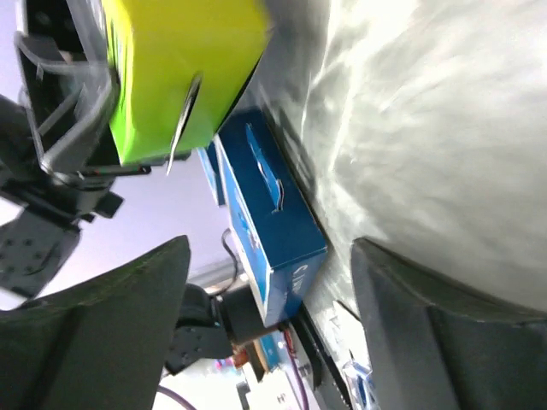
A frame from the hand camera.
If I'm looking through this camera, how far away is the surface at (155, 56), in inches? Return JSON.
Answer: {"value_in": 4.6}
If I'm looking through this camera, how far away is the surface at (366, 171), in inches? Return JSON.
Answer: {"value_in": 4.9}
If I'm looking through this camera, how far away is the surface at (297, 260), in inches? Return JSON.
Answer: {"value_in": 7.2}
If I'm looking through this camera, how far away is the surface at (391, 220), in inches? Return JSON.
Answer: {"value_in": 4.7}
If I'm looking through this camera, how far away is the surface at (449, 48), in inches? Return JSON.
Answer: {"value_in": 2.9}
If I'm looking through this camera, how far away is the surface at (148, 45), in inches? Return JSON.
Answer: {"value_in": 4.4}
Tell me the distance between the surface at (297, 260) and the surface at (366, 171). (Unit: inches) Return JSON.
Answer: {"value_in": 3.0}
